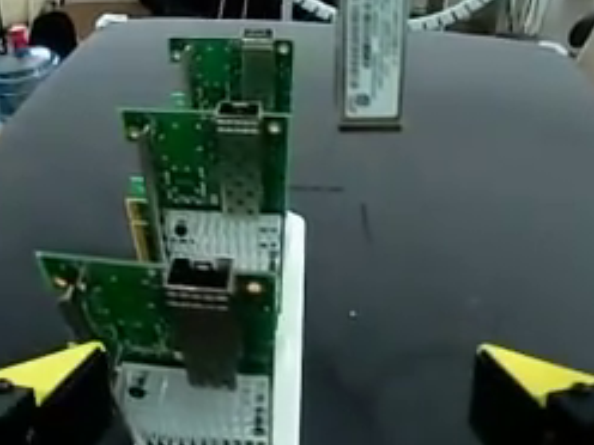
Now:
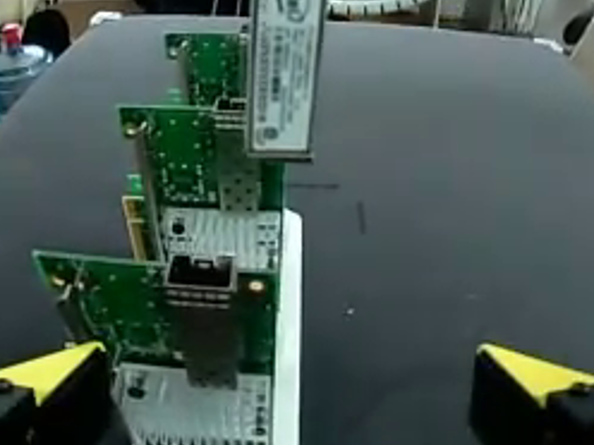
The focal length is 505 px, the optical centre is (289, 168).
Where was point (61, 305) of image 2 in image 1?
[62, 305]
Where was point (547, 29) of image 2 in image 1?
[552, 32]
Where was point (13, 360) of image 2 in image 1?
[14, 360]
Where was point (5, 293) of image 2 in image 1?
[10, 293]
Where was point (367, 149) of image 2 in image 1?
[371, 152]
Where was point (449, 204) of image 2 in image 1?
[452, 207]
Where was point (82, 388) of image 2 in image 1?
on the gripper
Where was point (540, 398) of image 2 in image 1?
on the gripper
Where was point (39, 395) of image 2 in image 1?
on the gripper
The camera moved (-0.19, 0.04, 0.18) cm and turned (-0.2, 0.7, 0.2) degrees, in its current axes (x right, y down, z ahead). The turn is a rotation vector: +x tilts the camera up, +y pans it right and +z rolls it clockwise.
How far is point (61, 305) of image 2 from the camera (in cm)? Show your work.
Same point in image 1: (62, 305)
Lens distortion: too large to triangulate
Depth: about 11.7 cm
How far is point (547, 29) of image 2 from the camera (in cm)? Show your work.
Same point in image 1: (552, 32)
Lens distortion: too large to triangulate
Depth: about 214.1 cm
